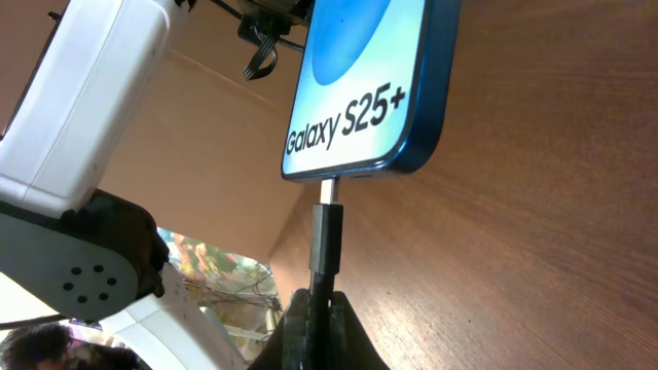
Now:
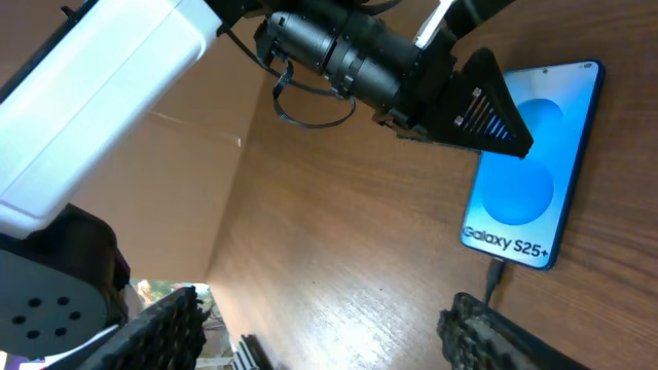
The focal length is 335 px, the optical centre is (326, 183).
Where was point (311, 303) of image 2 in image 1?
[382, 313]
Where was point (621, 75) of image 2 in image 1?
out of view
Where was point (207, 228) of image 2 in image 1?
[279, 212]
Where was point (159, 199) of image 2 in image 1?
[243, 176]
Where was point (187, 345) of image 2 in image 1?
on the gripper
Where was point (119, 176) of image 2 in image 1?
[214, 147]
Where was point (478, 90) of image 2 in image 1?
moved
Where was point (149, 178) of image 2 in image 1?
[238, 154]
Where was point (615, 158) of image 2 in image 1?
out of view
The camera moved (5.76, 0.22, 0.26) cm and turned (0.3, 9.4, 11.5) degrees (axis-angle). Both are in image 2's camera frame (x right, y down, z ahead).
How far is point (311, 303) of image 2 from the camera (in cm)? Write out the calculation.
Same point in image 1: (382, 313)
Lens distortion: small
Corrected for the turn = (382, 313) rotated by (-0.3, -9.4, -11.5) degrees = (351, 304)
Parallax in x = 351 - 311 = 40 px
Pixels from centre = 351 - 326 = 25 px
Depth = (focal length * move right - pixels from centre * move ahead) / parallax = (335 * 5.76 - 25 * 0.26) / 40 = (1929.6 - 6.5) / 40 = 1923.1 / 40 = 48.1 cm
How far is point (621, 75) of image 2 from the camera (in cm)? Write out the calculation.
Same point in image 1: out of view, so can't triangulate
Estimated depth ~ 23.3 cm
